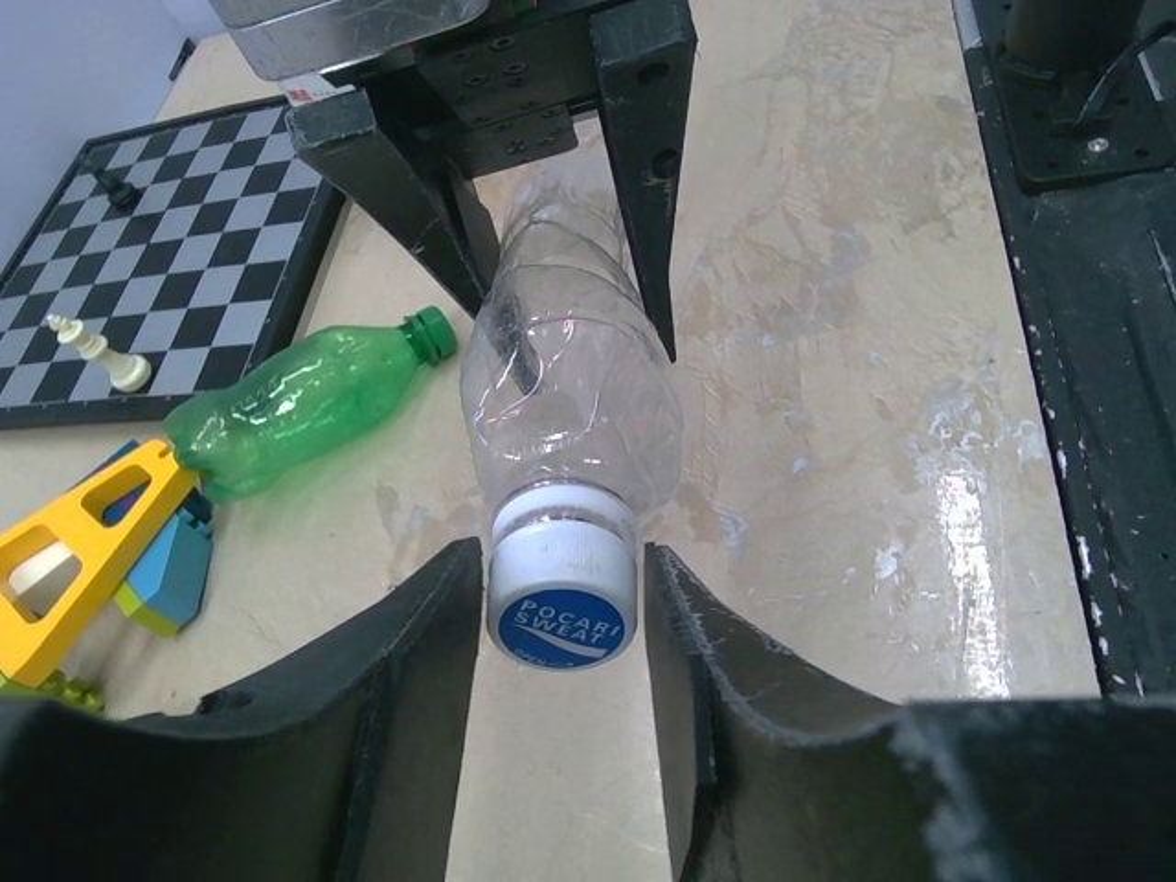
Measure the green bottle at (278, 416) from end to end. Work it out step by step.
Actual size: about 15.7 cm
Edges: (186, 466), (449, 326)
Size in the image = sqrt((449 - 186)^2 + (466 - 326)^2) = 298 px
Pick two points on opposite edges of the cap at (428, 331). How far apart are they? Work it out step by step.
Actual size: about 3.0 cm
Edges: (418, 312), (444, 359)
Size in the image = sqrt((444 - 418)^2 + (359 - 312)^2) = 54 px
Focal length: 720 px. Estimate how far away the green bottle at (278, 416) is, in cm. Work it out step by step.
Depth = focal length * actual size / size in the image = 720 * 15.7 / 298 = 37.9 cm
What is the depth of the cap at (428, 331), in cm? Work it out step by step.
Depth = focal length * actual size / size in the image = 720 * 3.0 / 54 = 40.0 cm
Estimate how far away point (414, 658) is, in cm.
9.1
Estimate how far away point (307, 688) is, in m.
0.079
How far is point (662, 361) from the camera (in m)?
0.191
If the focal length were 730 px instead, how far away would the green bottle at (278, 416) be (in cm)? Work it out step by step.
Depth = focal length * actual size / size in the image = 730 * 15.7 / 298 = 38.5 cm
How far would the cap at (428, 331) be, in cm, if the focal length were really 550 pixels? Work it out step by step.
Depth = focal length * actual size / size in the image = 550 * 3.0 / 54 = 30.6 cm
